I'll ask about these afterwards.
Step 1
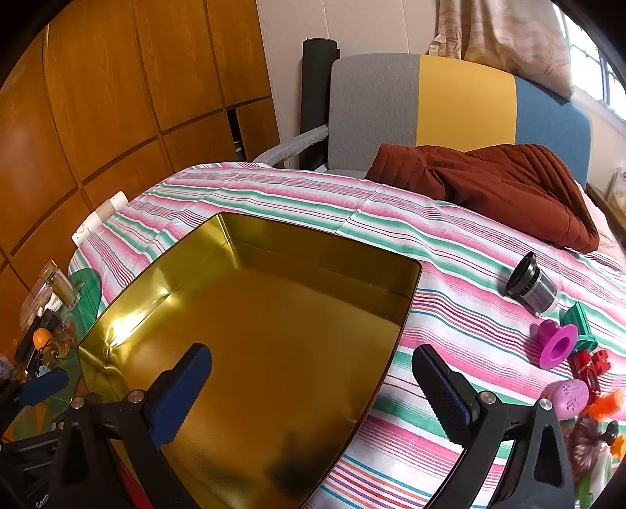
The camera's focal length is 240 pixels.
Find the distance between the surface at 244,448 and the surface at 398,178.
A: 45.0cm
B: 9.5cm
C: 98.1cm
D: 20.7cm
A
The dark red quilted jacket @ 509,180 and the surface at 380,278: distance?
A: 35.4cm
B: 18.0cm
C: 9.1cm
A
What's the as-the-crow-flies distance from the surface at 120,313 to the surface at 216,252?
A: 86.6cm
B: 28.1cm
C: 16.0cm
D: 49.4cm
C
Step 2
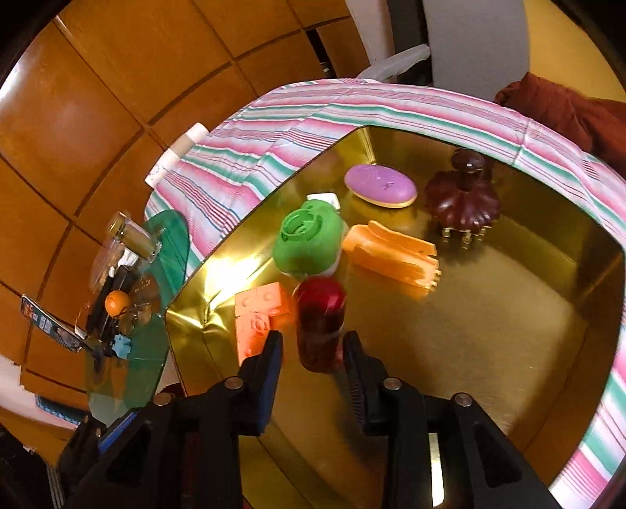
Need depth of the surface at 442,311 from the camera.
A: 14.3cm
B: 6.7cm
A
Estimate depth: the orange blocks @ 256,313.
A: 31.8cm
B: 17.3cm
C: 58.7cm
B
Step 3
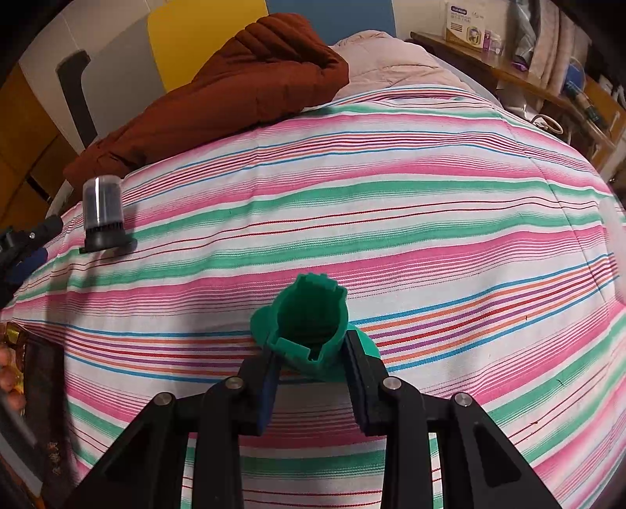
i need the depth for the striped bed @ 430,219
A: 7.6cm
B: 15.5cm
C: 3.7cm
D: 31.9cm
B
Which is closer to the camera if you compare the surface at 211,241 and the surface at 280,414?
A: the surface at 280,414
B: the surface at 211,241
A
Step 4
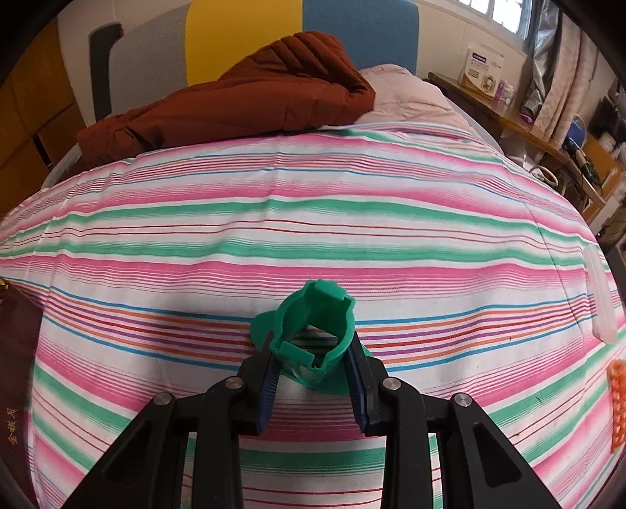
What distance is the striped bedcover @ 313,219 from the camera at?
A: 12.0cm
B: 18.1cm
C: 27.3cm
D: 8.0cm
B
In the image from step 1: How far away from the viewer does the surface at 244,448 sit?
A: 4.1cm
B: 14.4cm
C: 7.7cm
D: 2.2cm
B
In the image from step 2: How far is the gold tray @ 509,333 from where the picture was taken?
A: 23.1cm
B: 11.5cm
B
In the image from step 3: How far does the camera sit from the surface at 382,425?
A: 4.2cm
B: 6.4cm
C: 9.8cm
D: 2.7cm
B
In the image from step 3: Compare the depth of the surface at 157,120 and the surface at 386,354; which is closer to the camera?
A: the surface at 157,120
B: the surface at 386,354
B
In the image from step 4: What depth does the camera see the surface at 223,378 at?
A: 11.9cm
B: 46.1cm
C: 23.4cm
A
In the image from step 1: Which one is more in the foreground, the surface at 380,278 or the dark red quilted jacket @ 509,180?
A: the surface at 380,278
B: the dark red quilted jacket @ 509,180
A
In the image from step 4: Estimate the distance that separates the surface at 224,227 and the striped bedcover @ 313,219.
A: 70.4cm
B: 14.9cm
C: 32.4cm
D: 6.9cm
D
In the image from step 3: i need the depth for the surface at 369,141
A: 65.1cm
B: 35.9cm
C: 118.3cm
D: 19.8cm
D
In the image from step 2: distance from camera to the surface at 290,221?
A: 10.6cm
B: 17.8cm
B
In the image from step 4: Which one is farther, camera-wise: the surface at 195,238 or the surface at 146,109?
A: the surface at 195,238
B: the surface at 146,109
B
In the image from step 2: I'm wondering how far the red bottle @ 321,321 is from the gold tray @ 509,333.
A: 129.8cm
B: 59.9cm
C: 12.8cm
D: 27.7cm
C
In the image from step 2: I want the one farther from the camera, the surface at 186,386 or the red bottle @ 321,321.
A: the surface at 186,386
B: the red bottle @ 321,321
A
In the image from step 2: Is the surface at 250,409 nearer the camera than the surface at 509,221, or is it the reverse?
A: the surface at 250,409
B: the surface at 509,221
A
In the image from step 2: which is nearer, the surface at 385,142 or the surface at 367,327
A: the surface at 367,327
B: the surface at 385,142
A
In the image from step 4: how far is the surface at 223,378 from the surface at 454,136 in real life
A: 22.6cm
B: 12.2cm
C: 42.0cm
C
